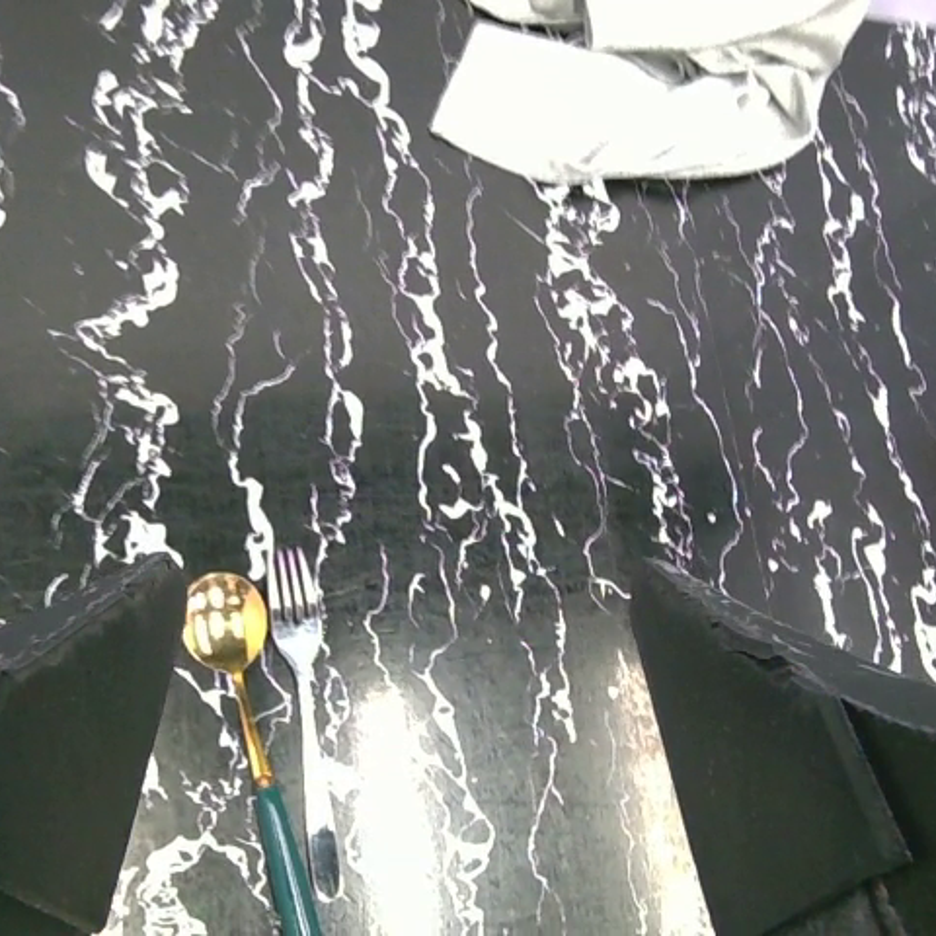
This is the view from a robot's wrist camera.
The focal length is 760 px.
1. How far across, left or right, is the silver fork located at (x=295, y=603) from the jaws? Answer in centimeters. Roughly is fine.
6 to the left
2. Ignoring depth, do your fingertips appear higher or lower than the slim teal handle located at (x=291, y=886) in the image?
higher
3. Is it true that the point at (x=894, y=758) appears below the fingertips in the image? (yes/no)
yes
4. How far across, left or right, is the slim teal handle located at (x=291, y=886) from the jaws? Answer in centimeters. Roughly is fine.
6 to the left
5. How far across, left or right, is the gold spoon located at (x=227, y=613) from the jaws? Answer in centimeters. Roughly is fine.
9 to the left
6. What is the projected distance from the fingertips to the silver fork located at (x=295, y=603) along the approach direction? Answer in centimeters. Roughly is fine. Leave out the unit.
11
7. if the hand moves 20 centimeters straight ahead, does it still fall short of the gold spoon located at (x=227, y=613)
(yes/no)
no
